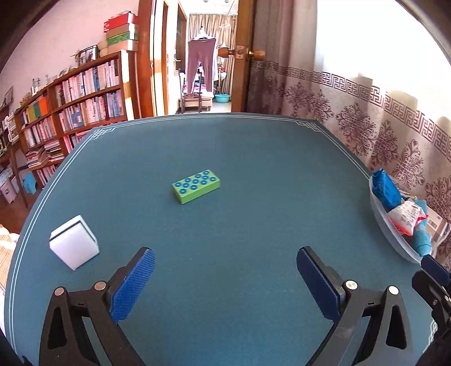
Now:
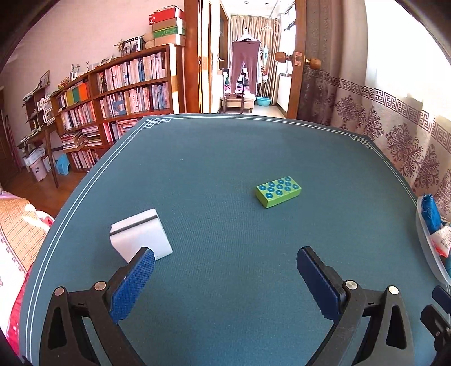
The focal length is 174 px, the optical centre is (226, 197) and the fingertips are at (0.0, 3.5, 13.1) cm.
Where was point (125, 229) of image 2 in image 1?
[58, 234]
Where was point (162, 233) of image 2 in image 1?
[86, 236]
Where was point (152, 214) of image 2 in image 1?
[77, 220]
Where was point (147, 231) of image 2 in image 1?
[73, 235]
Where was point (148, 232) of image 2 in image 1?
[74, 236]
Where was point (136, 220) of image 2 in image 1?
[65, 226]
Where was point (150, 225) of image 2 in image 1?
[74, 229]
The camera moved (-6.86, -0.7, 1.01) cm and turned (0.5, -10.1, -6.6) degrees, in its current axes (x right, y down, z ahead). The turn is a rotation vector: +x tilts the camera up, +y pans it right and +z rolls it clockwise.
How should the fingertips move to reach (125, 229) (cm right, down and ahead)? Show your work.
Match in image 1: (58, 234)
Lens distortion: too large to triangulate
Depth ~ 13.9 cm
Right of the camera ~ -9.3 cm
Down from the camera ~ 2.9 cm
From the fingertips = (right, down, depth) - fingertips = (-9.3, 2.9, 13.9) - (0.0, 3.5, 13.1) = (-9.3, -0.6, 0.8) cm
Would the fingertips close on that exact spot? no
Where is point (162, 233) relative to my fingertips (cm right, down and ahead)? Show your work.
Match in image 1: (86, 236)
Lens distortion: too large to triangulate
Depth ~ 15.2 cm
Right of the camera ~ -6.0 cm
Down from the camera ~ 3.3 cm
From the fingertips = (right, down, depth) - fingertips = (-6.0, 3.3, 15.2) - (0.0, 3.5, 13.1) = (-6.0, -0.2, 2.1) cm
Would the fingertips close on that exact spot? no
